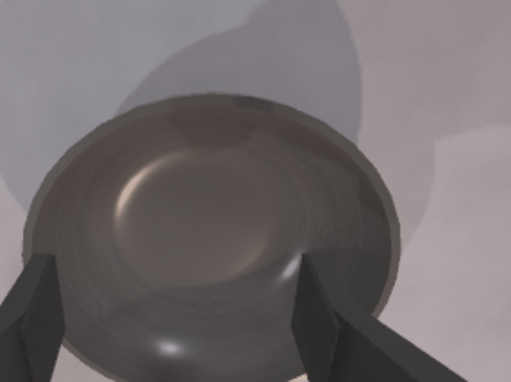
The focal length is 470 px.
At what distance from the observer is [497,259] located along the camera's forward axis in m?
0.214

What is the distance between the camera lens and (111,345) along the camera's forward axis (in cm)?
17.9

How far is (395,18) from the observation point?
0.163 meters

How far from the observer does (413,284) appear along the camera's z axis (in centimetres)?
21.6

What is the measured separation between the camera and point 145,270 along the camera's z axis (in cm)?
19.1

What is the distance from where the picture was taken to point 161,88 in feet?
0.531

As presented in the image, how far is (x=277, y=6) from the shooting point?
0.512ft
